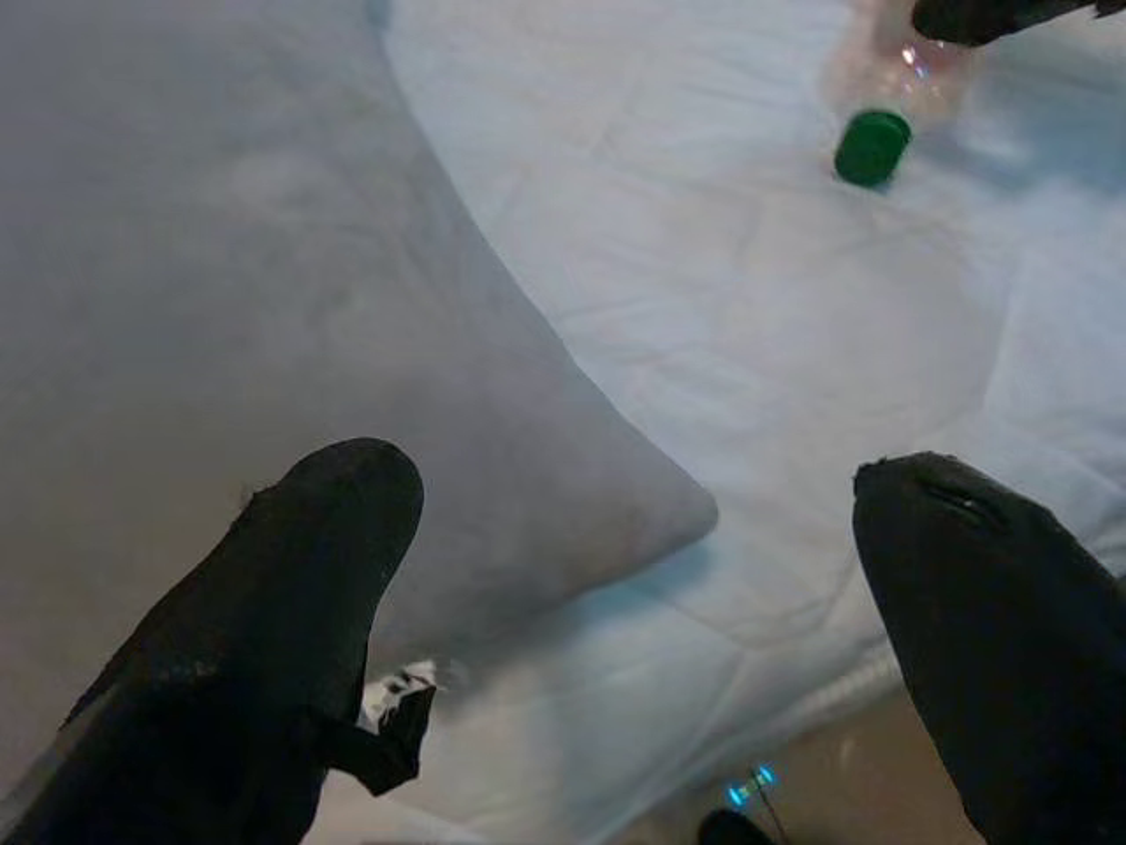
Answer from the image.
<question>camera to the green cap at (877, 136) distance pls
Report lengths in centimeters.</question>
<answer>33.2 centimeters</answer>
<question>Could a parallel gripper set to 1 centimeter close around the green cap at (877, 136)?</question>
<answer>no</answer>
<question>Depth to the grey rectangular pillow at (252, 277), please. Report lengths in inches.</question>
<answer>8.4 inches</answer>
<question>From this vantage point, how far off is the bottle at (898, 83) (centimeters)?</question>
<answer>37.3 centimeters</answer>
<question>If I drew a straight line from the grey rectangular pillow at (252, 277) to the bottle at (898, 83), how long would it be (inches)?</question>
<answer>13.3 inches</answer>
